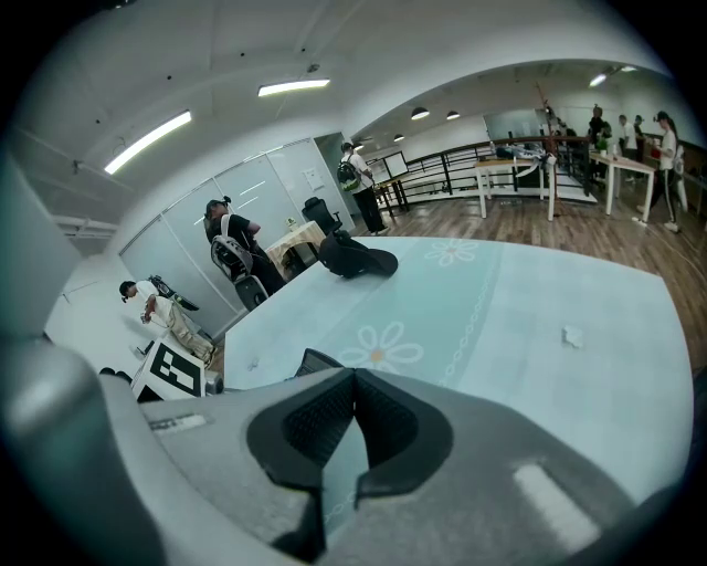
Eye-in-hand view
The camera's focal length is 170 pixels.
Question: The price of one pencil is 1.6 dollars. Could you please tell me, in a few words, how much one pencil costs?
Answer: 1.6 dollars

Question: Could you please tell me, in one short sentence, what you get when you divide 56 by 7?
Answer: Dividing 56 by 7 gives 8.

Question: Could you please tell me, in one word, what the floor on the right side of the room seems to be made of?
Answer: Wood

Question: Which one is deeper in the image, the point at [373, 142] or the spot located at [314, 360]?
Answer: the point at [373, 142]

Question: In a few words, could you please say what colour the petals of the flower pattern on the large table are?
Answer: White

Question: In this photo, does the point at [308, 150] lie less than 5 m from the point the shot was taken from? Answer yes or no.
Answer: yes

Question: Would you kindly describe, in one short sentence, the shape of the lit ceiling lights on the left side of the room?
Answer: They are long, narrow strips.

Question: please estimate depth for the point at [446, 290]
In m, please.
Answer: 0.34 m

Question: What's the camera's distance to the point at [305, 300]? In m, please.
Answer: 0.55 m

